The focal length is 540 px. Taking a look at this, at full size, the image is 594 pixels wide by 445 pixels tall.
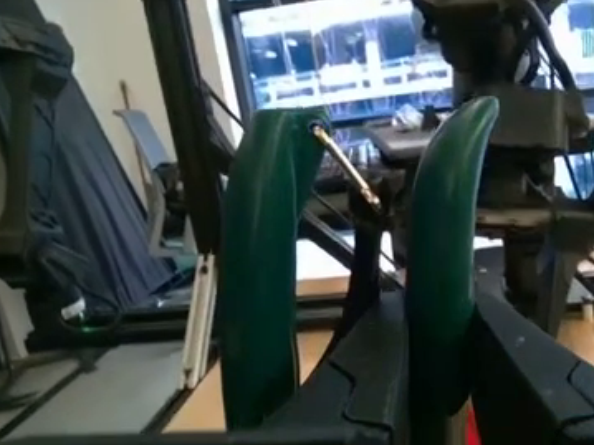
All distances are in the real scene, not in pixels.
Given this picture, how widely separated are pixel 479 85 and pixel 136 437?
326 millimetres

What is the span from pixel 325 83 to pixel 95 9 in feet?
4.48

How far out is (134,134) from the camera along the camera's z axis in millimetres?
2654

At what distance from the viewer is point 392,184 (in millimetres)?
308

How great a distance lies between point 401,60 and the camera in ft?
10.70

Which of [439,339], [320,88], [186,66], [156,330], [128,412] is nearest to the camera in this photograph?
[439,339]

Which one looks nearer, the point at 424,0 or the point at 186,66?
the point at 424,0

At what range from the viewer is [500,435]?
0.07 meters

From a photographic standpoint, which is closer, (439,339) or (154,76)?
(439,339)

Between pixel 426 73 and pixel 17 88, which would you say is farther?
pixel 426 73

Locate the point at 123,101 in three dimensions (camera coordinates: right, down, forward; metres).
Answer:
(-1.009, -0.721, 3.398)

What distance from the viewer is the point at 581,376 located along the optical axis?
0.209 feet

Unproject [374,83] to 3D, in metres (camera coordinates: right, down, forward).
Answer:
(0.498, -0.878, 3.334)

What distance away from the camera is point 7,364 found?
2647mm

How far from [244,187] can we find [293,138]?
0.043ft

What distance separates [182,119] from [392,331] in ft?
1.85

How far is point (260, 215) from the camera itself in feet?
0.30

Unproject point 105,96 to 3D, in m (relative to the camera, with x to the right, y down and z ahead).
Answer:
(-1.064, -0.715, 3.254)

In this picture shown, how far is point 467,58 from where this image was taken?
30.8 cm

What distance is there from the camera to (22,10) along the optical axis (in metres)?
2.75

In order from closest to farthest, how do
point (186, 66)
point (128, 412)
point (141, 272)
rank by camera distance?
1. point (186, 66)
2. point (128, 412)
3. point (141, 272)

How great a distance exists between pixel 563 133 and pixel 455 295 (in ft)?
0.70

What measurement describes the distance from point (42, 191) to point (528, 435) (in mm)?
751
